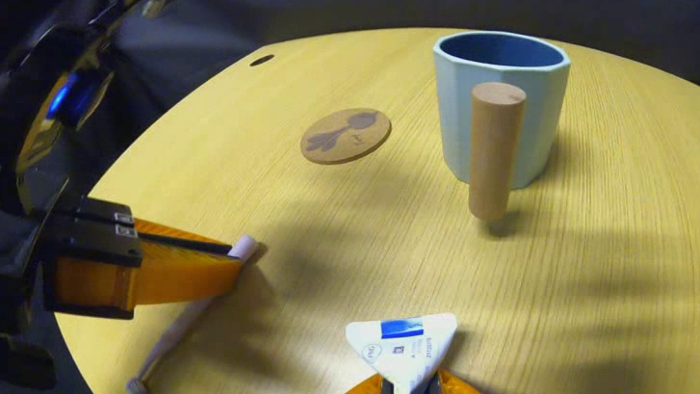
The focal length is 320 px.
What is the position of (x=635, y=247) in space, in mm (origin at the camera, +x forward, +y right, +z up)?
(132, 178, -27)

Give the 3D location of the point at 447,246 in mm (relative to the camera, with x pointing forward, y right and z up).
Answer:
(177, 59, -33)

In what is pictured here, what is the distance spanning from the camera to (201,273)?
0.556ft

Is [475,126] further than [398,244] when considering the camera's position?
No

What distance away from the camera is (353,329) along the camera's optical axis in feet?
0.455

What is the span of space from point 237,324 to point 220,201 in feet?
0.466

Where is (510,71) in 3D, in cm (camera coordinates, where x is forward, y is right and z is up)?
(12.8, 7.4, 7.5)

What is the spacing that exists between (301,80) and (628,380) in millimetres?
518

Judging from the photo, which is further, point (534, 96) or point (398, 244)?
point (398, 244)

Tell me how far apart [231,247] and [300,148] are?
12.9 centimetres

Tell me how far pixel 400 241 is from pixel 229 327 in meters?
0.135

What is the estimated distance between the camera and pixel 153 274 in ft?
0.452

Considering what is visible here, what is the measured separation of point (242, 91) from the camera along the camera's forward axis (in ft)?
1.628

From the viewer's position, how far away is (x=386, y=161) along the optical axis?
0.811 ft

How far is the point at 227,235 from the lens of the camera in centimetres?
24.6

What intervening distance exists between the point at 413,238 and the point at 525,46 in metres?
0.169

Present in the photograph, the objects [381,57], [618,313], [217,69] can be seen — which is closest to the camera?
[618,313]

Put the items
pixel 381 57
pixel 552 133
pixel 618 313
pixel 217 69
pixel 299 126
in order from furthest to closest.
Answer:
pixel 217 69 > pixel 381 57 > pixel 299 126 > pixel 552 133 > pixel 618 313

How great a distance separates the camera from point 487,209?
0.153 meters

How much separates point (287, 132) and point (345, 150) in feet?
0.319

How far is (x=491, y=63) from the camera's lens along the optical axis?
0.189m

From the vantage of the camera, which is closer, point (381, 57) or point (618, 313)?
point (618, 313)

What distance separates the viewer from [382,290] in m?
0.170
